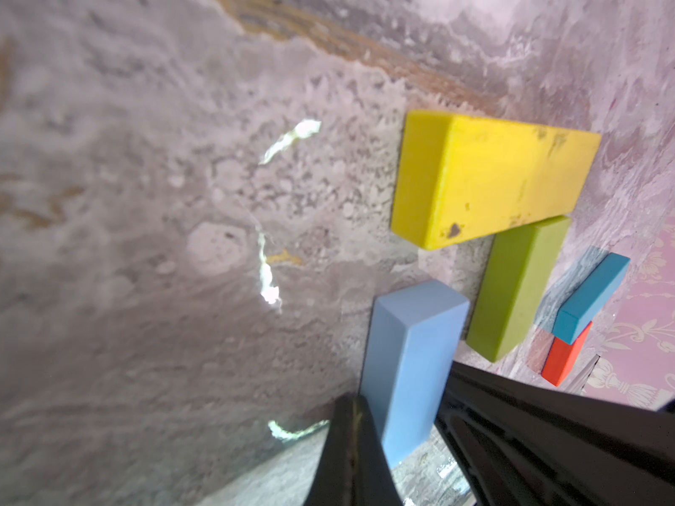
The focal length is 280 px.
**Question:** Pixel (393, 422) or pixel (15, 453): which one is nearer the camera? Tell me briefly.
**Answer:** Pixel (15, 453), it seems.

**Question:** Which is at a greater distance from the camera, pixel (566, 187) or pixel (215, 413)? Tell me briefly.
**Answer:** Pixel (566, 187) sits farther back.

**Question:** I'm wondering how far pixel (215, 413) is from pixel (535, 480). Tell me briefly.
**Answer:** Approximately 0.098 m.

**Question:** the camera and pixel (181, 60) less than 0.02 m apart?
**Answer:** no

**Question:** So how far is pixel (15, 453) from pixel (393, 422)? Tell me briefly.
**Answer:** Somewhere around 0.082 m.

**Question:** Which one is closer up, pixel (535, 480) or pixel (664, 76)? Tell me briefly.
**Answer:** Pixel (535, 480), it seems.

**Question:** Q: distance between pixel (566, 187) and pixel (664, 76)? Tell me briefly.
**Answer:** Estimated: 0.145 m.

